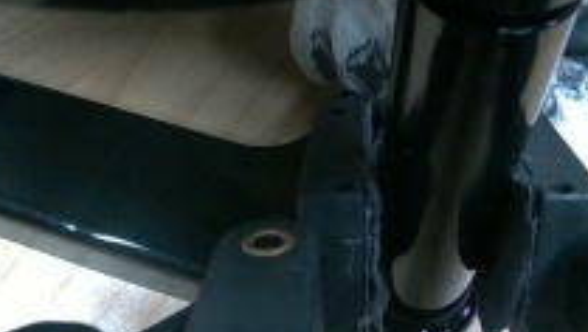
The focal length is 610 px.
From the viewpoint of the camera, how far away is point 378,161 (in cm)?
8.7

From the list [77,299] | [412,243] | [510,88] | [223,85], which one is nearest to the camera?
[510,88]

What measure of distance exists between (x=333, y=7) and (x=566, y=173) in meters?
0.07

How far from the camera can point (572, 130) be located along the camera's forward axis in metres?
0.12

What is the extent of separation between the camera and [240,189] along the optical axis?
4.62 inches

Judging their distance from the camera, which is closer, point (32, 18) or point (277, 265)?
point (277, 265)

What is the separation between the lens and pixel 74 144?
0.443 ft

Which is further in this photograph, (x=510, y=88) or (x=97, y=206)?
(x=97, y=206)

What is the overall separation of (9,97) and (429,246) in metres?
0.10

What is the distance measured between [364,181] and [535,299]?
2.7cm

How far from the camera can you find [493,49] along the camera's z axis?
2.34 inches

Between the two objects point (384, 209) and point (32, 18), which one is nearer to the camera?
point (384, 209)

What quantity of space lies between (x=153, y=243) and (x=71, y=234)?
20mm

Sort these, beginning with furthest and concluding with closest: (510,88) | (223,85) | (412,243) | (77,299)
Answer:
(223,85)
(77,299)
(412,243)
(510,88)

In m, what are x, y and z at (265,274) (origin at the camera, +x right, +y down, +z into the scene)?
(-0.003, 0.012, 0.068)

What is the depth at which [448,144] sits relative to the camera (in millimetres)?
70

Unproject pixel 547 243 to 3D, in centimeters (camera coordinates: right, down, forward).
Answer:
(3.1, 1.0, 7.2)

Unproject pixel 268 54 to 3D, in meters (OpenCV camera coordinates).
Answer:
(-0.006, -0.027, 0.152)

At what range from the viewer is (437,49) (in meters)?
0.06

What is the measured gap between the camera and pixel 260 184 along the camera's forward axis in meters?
0.12

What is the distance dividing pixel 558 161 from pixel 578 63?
4.7 centimetres

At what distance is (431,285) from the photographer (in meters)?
0.09

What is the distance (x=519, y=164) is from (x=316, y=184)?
2.7 centimetres
